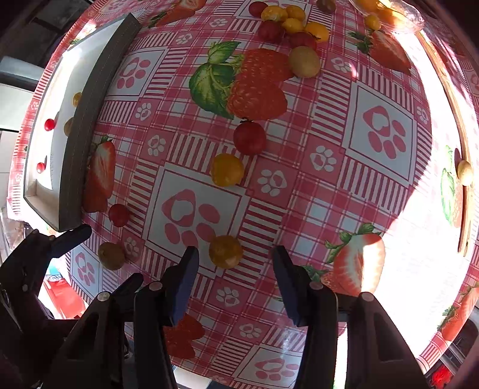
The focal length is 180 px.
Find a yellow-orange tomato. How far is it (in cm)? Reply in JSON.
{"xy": [225, 247], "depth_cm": 11.5}
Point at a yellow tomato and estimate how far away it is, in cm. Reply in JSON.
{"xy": [227, 168], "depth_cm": 11.1}
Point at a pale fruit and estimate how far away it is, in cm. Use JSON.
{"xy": [303, 59], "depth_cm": 9.3}
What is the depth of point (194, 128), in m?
0.131
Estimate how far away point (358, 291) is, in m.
0.113
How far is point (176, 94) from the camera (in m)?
0.132
